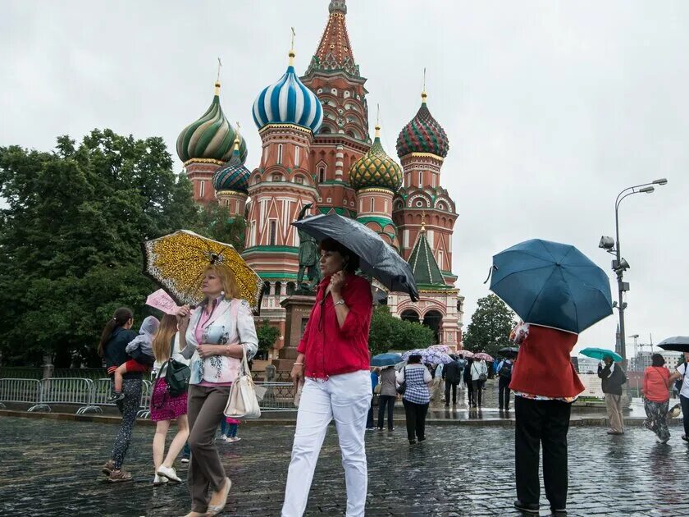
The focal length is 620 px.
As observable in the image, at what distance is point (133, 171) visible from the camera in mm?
25159

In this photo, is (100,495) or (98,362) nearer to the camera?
(100,495)

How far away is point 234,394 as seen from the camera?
448cm

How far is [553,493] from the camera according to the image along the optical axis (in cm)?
486

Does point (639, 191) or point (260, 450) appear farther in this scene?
point (639, 191)

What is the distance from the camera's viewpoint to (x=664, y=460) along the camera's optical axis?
8.26 meters

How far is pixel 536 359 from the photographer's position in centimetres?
504

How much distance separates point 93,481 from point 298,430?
3.24 meters

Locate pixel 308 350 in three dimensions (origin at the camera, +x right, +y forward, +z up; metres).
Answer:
(-0.24, 4.13, -0.60)

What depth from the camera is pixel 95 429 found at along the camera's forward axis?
11.5 meters

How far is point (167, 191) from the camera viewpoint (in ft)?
85.5

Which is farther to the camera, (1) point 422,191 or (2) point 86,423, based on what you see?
(1) point 422,191

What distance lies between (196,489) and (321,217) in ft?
7.15

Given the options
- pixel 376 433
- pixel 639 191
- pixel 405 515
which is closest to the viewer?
pixel 405 515

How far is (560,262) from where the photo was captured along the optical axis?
510cm

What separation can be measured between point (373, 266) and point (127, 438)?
137 inches

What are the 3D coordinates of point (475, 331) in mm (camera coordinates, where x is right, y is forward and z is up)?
(14140, 67777, -7848)

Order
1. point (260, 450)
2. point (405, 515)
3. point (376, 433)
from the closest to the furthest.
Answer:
point (405, 515) → point (260, 450) → point (376, 433)

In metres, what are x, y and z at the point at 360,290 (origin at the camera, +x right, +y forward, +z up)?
(0.10, 4.12, -0.21)

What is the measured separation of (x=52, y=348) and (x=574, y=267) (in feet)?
73.7

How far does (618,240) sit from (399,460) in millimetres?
15677

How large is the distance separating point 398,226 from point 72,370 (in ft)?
133

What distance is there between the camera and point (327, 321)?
4.09 metres
